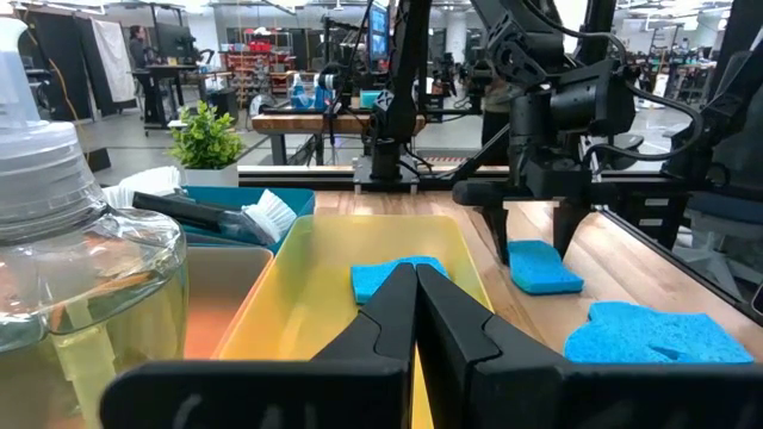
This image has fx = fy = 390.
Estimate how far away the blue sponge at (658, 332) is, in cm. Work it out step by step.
Real span ≈ 14.6 cm
Endpoints: (574, 332), (725, 332)
Span in the image = 725 - 574 = 151 px
Depth = focal length * real span / span in the image = 390 * 14.6 / 151 = 37.7 cm
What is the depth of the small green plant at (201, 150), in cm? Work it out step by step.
Real span ≈ 10.3 cm
Endpoints: (193, 168), (218, 118)
Span in the image = sqrt((218 - 193)^2 + (168 - 118)^2) = 56 px
Depth = focal length * real span / span in the image = 390 * 10.3 / 56 = 71.7 cm
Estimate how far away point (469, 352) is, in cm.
6.2
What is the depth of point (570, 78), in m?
0.41
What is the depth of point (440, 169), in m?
0.85
